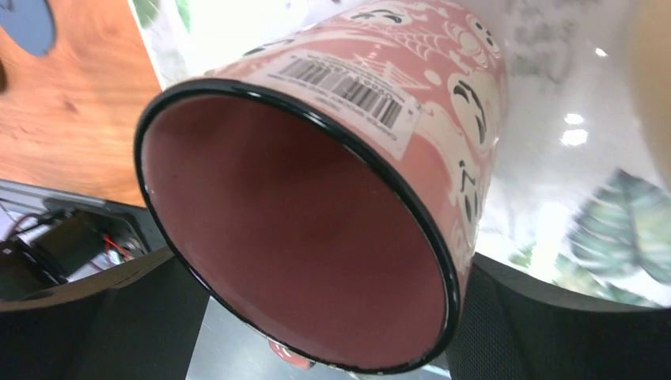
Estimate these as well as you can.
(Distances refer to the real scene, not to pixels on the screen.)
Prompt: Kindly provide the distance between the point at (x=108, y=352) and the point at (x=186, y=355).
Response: 1.7 in.

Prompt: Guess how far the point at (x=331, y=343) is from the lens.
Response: 3.7 in.

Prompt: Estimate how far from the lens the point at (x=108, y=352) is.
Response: 3.0 in.

